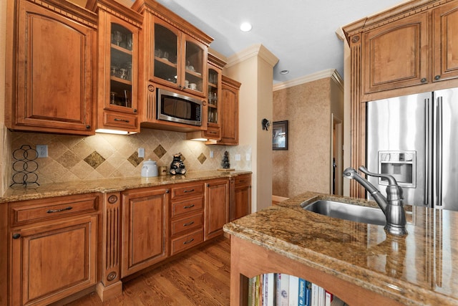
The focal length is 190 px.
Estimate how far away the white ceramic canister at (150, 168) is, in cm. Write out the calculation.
Endpoints: (149, 159), (149, 177)
Real size ~ 21.3 cm
Apparent size = 177 - 159 = 18 px
Distance from the camera = focal length * real size / apparent size = 190 * 21.3 / 18 = 224.8 cm
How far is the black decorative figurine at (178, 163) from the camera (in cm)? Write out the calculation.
Endpoints: (177, 153), (177, 174)
Real size ~ 27.6 cm
Apparent size = 174 - 153 = 21 px
Distance from the camera = focal length * real size / apparent size = 190 * 27.6 / 21 = 249.7 cm
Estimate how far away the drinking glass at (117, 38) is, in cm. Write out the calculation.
Endpoints: (119, 31), (116, 45)
Real size ~ 14.3 cm
Apparent size = sqrt((119 - 116)**2 + (45 - 31)**2) = 14 px
Distance from the camera = focal length * real size / apparent size = 190 * 14.3 / 14 = 194.1 cm
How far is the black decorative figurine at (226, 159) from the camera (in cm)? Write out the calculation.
Endpoints: (226, 150), (226, 169)
Real size ~ 33.6 cm
Apparent size = 169 - 150 = 19 px
Distance from the camera = focal length * real size / apparent size = 190 * 33.6 / 19 = 336.0 cm
